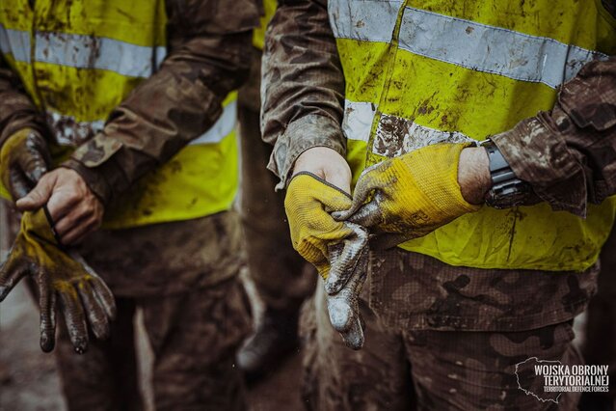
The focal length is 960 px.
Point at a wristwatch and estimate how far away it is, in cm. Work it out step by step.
Position in the image: (503, 180)
Opposite edges: (488, 139), (513, 205)
Size in the image = √((513 - 488)² + (205 - 139)²) = 71 px
True size ≈ 7.7 cm
Distance = focal length × true size / size in the image = 960 × 7.7 / 71 = 104.1 cm
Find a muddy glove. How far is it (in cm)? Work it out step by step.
Position in the image: (329, 248)
Opposite edges: (304, 173), (361, 344)
Size in the image = √((361 - 304)² + (344 - 173)²) = 180 px
True size ≈ 20.5 cm
Distance = focal length × true size / size in the image = 960 × 20.5 / 180 = 109.3 cm
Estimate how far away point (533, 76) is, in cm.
109.9
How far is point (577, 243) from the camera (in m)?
1.16
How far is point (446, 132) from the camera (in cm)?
112.7
